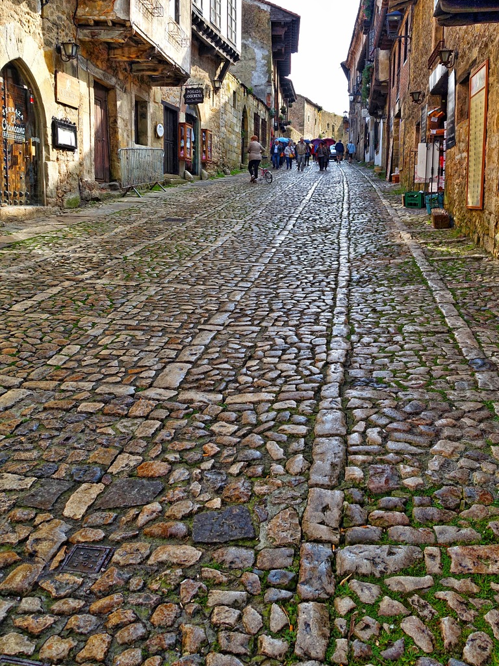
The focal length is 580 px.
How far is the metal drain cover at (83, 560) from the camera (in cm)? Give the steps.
Opposite edges: (60, 570), (113, 547)
Real span ≈ 23.1 cm
Span in pixels = sqrt((113 - 60)^2 + (570 - 547)^2) = 58 px
Distance = focal length * real span / span in pixels = 580 * 23.1 / 58 = 231.0 cm
